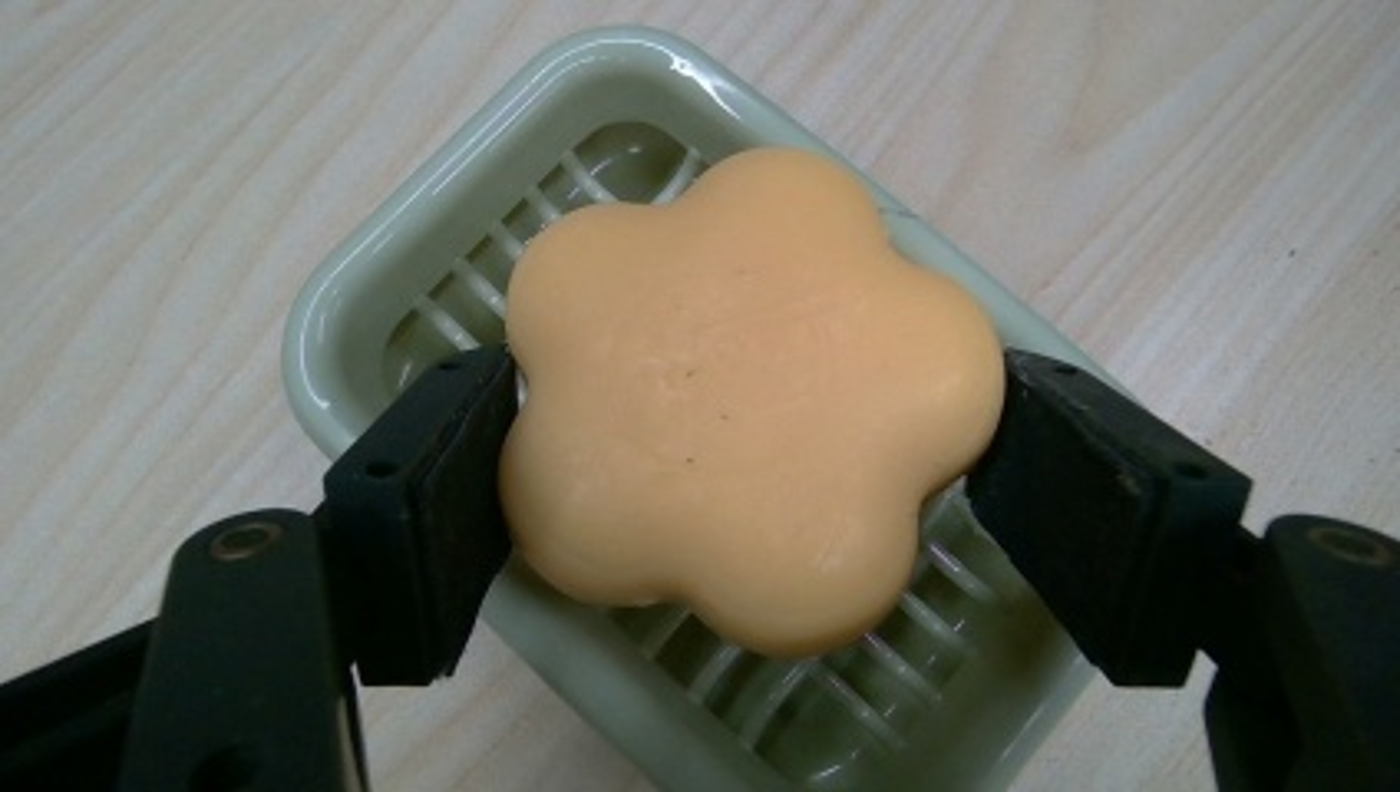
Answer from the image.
Please work out how wide the orange flower-shaped soap is. [m]

0.055 m.

depth of the orange flower-shaped soap
[m]

0.077 m.

